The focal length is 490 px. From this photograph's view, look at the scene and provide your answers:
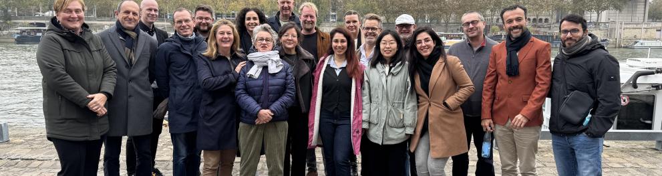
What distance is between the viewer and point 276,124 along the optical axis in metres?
4.22

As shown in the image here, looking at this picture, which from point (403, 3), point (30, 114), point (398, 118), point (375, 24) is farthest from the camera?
point (403, 3)

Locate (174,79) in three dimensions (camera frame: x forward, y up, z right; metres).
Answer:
(4.26, 0.07, -1.37)

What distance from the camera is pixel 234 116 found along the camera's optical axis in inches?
170

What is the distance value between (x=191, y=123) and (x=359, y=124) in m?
1.47

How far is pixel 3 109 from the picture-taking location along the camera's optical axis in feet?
56.5

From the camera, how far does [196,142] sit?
4.45 meters

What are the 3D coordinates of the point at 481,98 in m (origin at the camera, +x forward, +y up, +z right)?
(4.36, -0.10, 1.34)

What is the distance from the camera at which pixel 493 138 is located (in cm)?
479

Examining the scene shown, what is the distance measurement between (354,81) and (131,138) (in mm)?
2251

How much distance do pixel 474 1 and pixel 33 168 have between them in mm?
61890

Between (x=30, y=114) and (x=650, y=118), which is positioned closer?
(x=650, y=118)

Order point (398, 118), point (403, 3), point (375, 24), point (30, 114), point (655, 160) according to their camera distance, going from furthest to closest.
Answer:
point (403, 3)
point (30, 114)
point (655, 160)
point (375, 24)
point (398, 118)

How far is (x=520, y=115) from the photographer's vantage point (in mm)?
3914

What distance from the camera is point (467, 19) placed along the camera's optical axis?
4570 mm

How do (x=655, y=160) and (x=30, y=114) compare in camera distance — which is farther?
(x=30, y=114)

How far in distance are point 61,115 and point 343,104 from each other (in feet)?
7.10

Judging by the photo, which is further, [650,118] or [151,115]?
[650,118]

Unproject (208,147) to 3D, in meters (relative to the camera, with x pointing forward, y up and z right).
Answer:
(4.23, -0.51, -1.06)

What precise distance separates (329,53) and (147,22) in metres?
1.94

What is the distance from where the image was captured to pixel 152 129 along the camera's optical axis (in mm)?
4605

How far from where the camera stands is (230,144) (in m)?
4.32

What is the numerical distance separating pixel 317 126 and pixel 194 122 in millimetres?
1086
